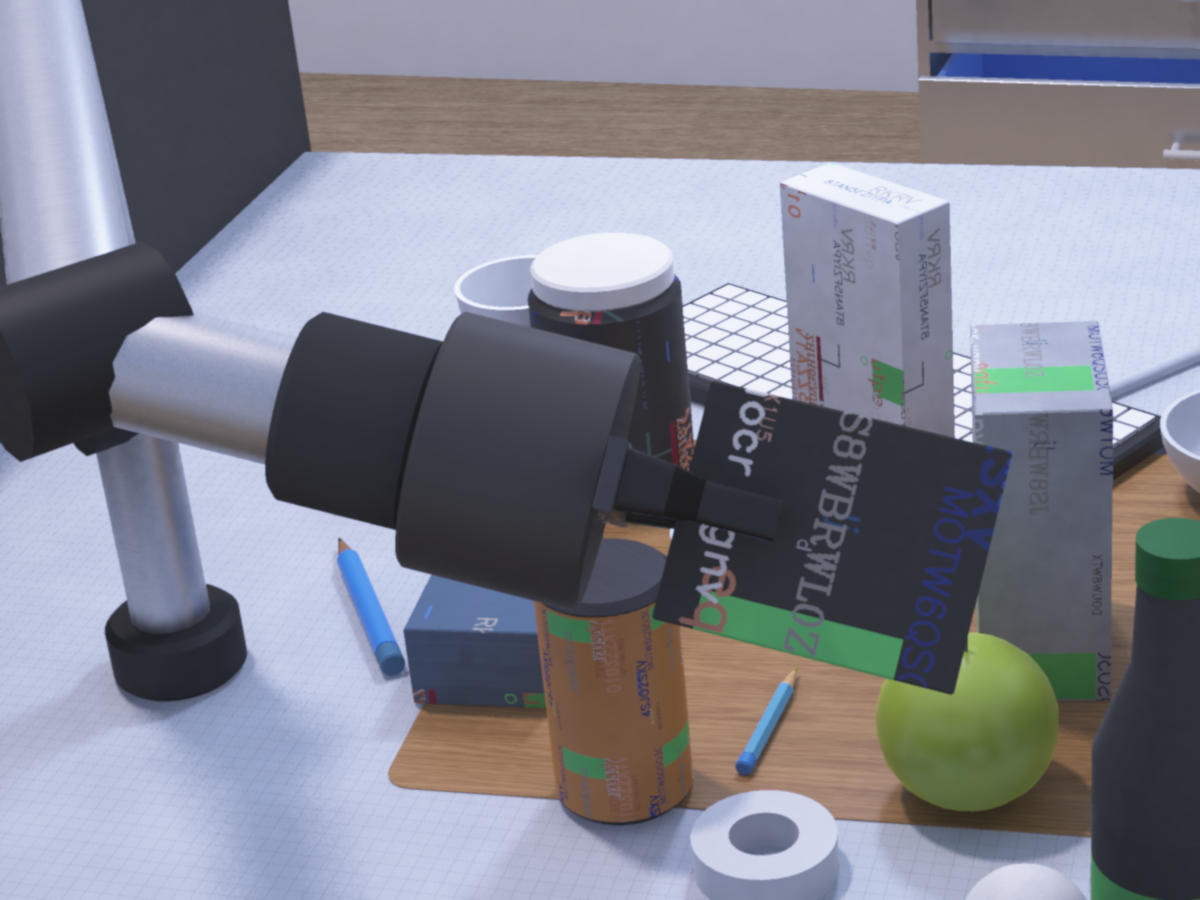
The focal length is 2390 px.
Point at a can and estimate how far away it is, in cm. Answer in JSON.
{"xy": [616, 693], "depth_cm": 108.3}
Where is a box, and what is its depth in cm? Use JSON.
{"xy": [1049, 498], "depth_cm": 112.7}
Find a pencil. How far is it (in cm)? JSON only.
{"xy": [766, 725], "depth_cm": 117.0}
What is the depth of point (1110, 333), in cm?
154.4
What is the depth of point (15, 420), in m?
0.74
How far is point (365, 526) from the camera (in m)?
1.40
